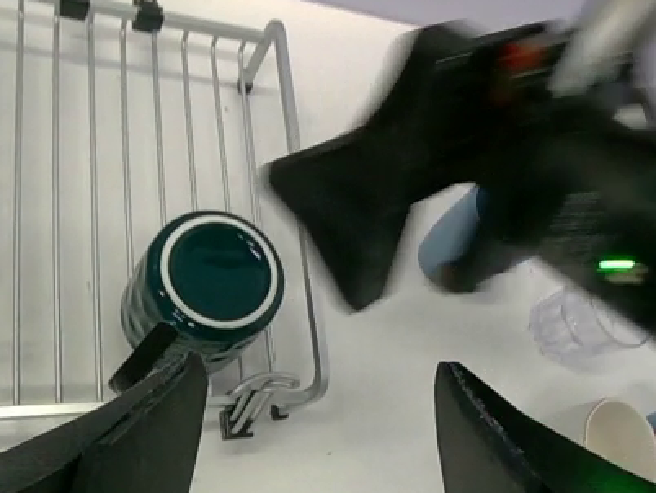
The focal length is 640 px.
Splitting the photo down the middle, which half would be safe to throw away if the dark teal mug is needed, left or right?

right

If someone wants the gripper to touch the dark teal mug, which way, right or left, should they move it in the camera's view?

left

